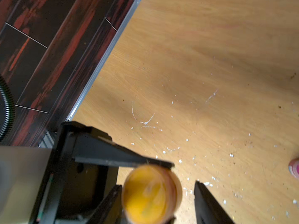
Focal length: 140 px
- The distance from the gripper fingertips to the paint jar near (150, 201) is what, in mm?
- 16 mm
